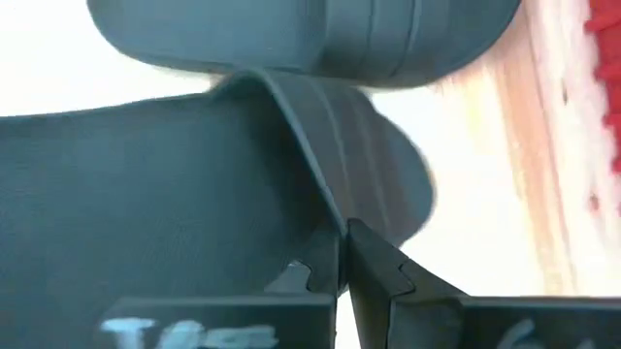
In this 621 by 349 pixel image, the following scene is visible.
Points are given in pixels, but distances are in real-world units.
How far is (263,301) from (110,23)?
184mm

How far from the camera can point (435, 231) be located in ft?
0.69

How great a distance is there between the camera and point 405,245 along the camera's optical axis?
0.684 feet

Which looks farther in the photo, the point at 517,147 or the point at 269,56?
the point at 517,147

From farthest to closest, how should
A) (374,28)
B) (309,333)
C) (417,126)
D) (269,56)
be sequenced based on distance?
(417,126)
(269,56)
(374,28)
(309,333)

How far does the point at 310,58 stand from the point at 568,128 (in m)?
0.18

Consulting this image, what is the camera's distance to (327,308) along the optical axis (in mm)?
35

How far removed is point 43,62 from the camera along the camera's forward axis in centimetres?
18.7

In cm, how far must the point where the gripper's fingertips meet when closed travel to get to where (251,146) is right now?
7.2

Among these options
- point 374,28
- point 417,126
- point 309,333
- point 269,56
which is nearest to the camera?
point 309,333

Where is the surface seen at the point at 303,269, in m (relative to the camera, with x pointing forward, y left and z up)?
(0.068, 0.002, -0.021)

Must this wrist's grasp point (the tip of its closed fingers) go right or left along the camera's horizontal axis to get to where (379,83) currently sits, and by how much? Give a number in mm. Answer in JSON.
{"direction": "right", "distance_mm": 30}

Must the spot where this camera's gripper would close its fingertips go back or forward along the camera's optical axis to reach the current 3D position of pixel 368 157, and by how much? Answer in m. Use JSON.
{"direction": "forward", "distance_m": 0.053}

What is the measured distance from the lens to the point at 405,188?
191 millimetres

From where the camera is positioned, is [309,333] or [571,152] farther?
[571,152]

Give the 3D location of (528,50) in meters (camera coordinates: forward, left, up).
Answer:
(0.208, -0.144, 0.083)

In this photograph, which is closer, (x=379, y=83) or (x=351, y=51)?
(x=351, y=51)

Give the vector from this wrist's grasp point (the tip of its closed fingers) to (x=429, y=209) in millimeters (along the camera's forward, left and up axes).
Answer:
(97, -66, -4)

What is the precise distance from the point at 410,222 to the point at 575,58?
16.0cm

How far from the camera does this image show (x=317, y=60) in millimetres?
163

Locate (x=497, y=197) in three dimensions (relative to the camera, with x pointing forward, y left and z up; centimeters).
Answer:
(21.2, -12.5, -1.5)

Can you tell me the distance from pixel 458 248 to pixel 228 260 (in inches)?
5.99

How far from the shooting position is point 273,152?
0.16 m

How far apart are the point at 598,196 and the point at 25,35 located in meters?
0.38

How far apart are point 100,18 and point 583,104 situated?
30.0 centimetres

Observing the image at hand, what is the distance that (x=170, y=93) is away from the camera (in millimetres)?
193

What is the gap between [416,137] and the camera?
20.7 centimetres
